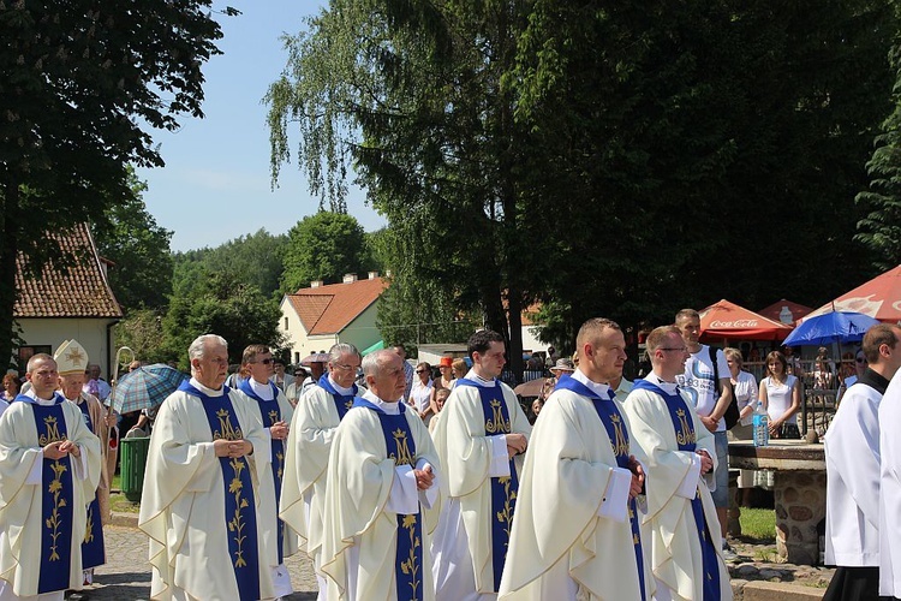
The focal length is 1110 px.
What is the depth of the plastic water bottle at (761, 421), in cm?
957.0
